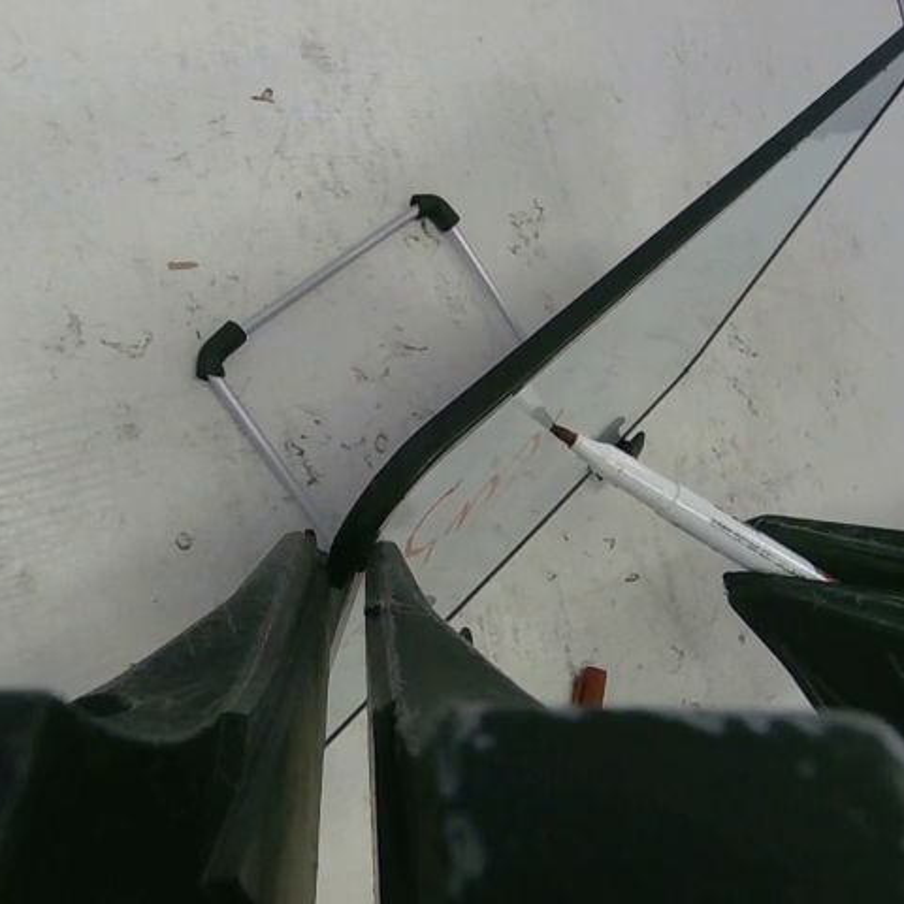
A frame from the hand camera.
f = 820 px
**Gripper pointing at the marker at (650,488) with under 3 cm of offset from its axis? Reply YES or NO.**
NO

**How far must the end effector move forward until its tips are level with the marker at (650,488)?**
I'd say 44 mm.

